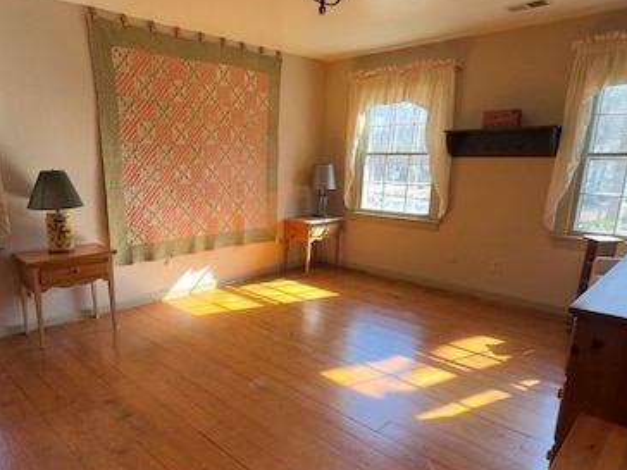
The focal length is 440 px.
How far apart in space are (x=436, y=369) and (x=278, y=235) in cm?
256

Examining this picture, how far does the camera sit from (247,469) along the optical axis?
1.75 meters

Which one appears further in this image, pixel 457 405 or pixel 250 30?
pixel 250 30

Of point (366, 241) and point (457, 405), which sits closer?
point (457, 405)

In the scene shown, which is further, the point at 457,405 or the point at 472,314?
the point at 472,314

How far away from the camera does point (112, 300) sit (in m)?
3.06

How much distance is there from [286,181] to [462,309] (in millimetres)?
2244

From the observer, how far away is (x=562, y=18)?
382cm

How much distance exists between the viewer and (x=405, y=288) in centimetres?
463

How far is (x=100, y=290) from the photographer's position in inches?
133

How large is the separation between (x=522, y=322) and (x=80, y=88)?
3895mm

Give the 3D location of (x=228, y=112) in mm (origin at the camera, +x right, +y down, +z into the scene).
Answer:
(-849, -1138, 4119)

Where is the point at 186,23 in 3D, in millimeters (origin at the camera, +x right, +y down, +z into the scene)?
(-1064, -1705, 3533)

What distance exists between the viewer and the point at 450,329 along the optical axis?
11.6ft

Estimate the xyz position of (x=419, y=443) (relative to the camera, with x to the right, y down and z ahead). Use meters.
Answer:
(0.46, 0.97, 2.05)

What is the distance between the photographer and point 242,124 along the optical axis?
4273mm

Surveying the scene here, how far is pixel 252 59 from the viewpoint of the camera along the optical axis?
14.0 feet

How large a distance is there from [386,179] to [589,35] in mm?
1966

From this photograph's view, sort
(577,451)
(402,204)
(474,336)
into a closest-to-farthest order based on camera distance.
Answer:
1. (577,451)
2. (474,336)
3. (402,204)

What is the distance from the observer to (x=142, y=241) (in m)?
3.57

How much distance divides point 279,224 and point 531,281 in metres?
2.46

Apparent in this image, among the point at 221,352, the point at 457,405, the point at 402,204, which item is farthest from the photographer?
the point at 402,204

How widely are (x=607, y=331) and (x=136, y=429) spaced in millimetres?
1878
